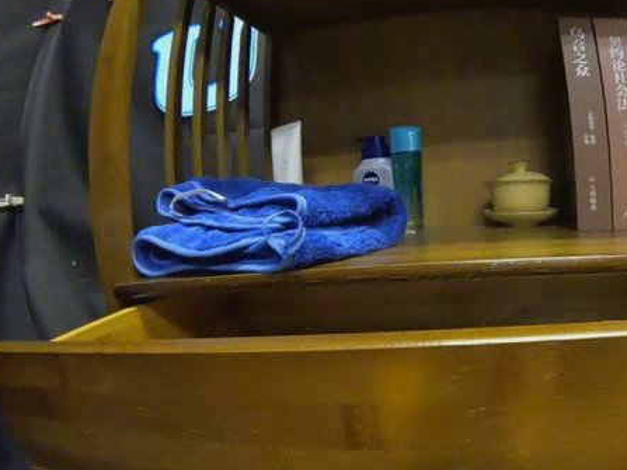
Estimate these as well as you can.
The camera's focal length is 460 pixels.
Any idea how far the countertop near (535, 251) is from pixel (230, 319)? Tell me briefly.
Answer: approx 0.287 meters
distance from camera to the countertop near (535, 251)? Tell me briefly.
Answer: I'd say 0.269 meters.
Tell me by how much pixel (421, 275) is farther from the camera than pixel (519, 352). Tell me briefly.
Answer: By about 0.150 meters.
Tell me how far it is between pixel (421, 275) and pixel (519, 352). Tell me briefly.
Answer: roughly 0.151 meters
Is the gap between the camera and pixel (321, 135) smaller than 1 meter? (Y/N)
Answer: Y.
